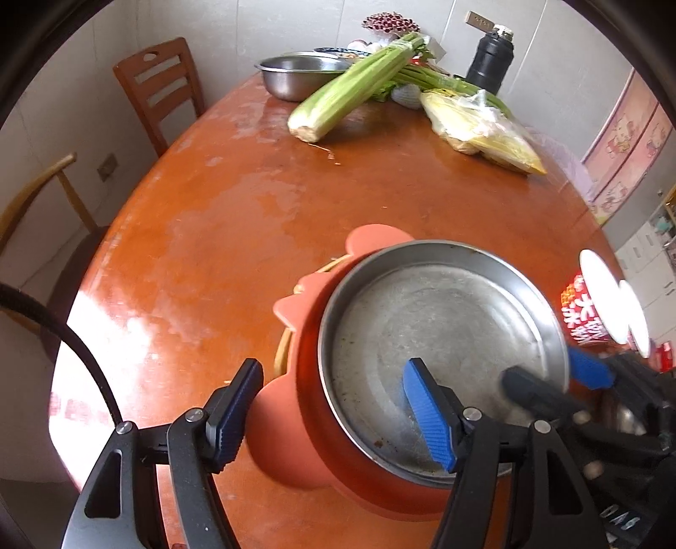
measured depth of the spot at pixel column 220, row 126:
10.7 inches
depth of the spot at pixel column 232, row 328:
6.0 inches
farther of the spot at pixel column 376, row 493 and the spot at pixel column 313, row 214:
the spot at pixel column 313, row 214
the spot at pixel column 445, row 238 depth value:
8.4 inches
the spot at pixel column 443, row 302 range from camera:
5.7 inches
